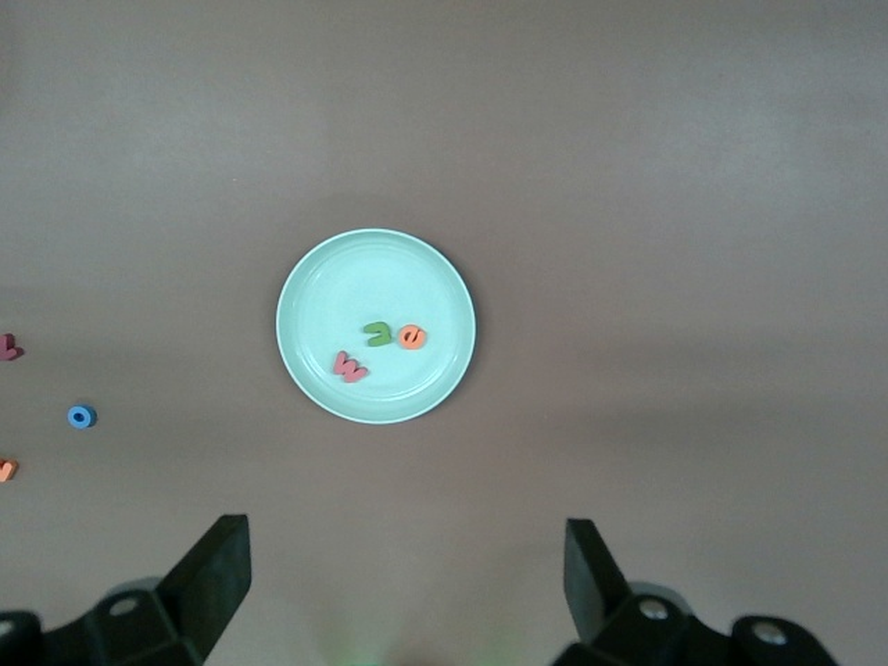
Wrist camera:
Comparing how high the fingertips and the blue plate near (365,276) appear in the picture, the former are lower.
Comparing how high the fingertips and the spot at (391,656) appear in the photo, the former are higher.
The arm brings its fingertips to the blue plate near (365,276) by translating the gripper 2.7 inches left, 2.9 inches up and 15.3 inches forward.
